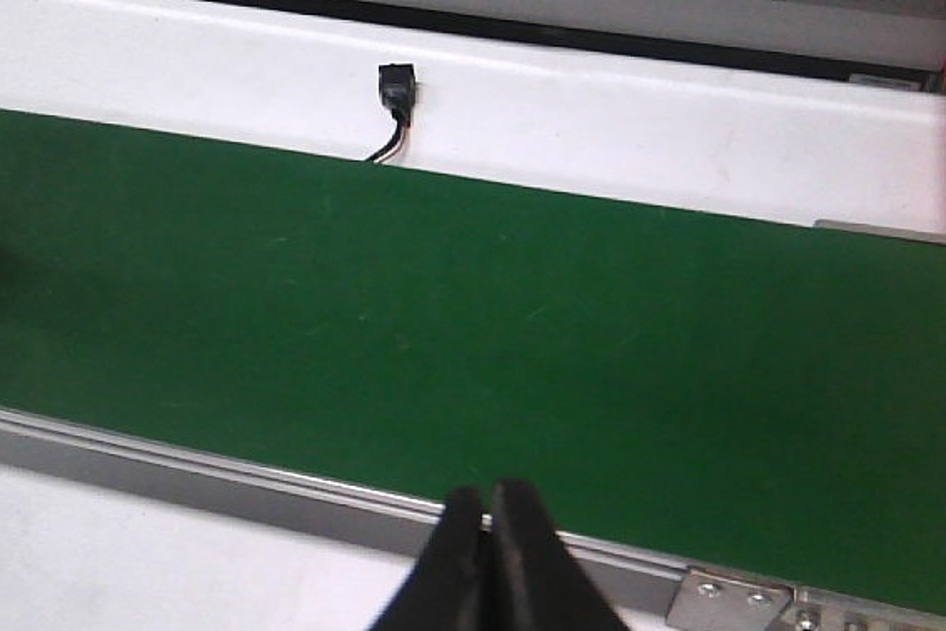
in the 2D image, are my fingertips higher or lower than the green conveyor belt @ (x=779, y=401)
lower

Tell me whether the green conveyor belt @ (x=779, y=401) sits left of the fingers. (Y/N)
N

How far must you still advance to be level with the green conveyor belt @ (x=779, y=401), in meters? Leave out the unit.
0.170

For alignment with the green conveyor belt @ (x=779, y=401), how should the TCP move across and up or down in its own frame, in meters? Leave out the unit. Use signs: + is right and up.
(0.101, -0.059)

